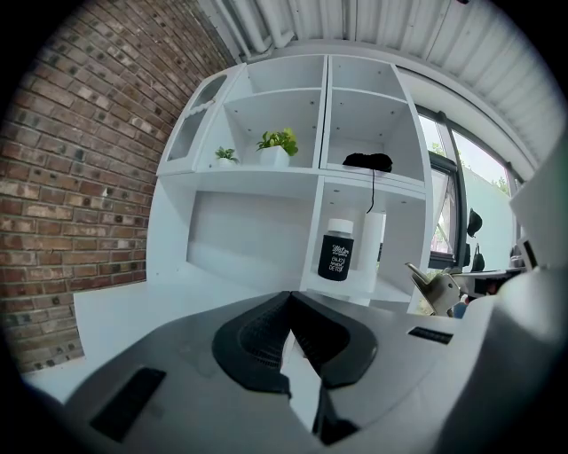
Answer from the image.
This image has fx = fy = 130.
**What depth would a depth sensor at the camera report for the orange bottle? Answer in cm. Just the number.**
not visible

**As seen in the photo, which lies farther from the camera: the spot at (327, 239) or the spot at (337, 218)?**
spot at (337, 218)

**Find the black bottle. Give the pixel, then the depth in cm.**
(335, 250), 30.8 centimetres

